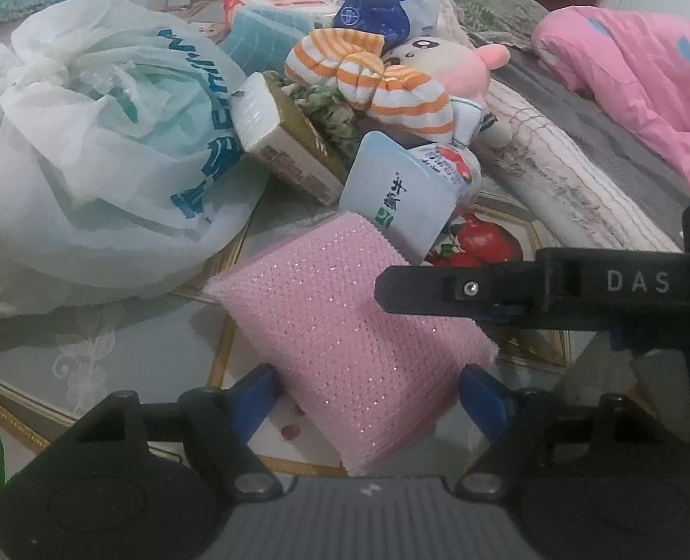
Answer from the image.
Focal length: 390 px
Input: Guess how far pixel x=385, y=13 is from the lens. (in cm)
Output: 23.4 cm
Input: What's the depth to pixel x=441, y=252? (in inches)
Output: 9.1 in
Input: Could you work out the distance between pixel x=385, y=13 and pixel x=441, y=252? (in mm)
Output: 181 mm
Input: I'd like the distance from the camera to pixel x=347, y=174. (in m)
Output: 0.228 m
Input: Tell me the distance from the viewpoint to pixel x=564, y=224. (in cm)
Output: 25.8 cm
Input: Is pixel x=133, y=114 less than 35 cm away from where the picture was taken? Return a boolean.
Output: true
